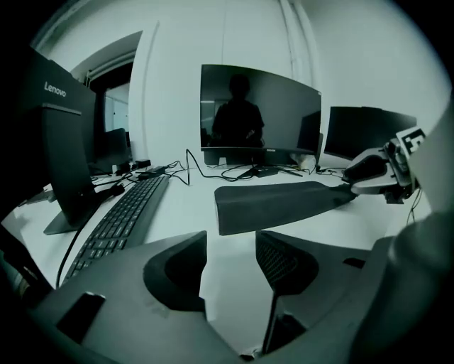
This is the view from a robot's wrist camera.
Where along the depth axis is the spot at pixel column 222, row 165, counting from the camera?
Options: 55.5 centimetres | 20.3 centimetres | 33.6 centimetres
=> 55.5 centimetres
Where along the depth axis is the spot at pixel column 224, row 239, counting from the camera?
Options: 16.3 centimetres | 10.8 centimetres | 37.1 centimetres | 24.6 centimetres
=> 16.3 centimetres
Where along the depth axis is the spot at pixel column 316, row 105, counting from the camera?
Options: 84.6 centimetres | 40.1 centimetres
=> 40.1 centimetres
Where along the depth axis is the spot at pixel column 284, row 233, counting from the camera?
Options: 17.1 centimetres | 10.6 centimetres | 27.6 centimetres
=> 17.1 centimetres
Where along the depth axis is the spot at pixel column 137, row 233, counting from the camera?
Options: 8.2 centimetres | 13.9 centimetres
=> 13.9 centimetres
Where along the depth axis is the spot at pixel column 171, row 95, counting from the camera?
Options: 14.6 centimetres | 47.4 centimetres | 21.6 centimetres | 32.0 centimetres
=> 47.4 centimetres
